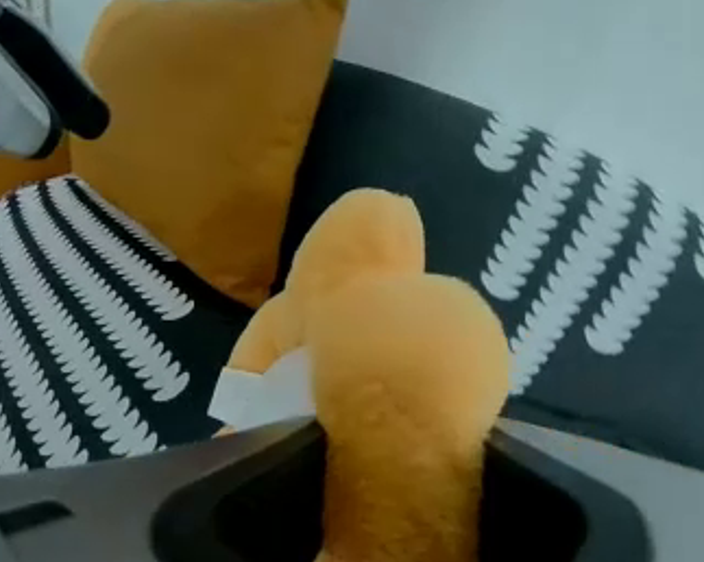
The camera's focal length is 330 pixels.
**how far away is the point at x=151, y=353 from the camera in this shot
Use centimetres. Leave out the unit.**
36.1

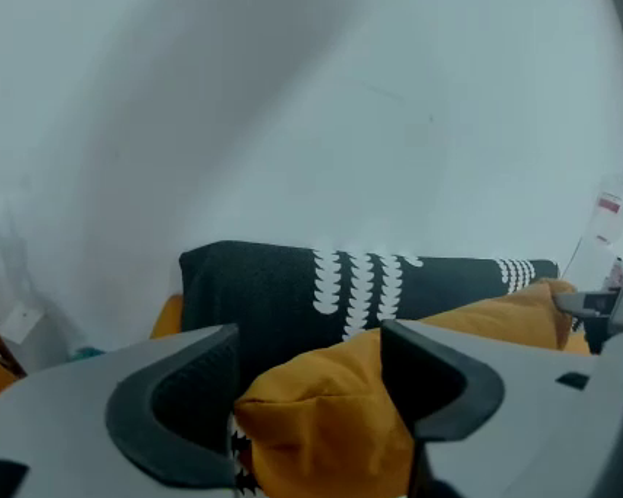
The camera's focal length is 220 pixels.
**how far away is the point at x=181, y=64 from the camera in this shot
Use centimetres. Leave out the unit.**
19.9

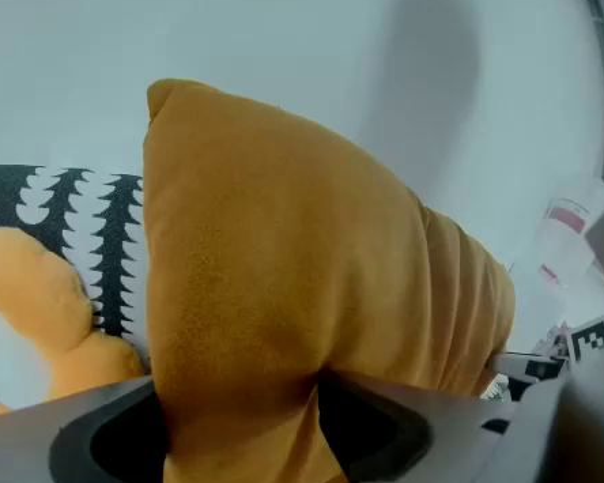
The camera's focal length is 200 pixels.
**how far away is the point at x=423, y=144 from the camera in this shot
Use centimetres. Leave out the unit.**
29.1

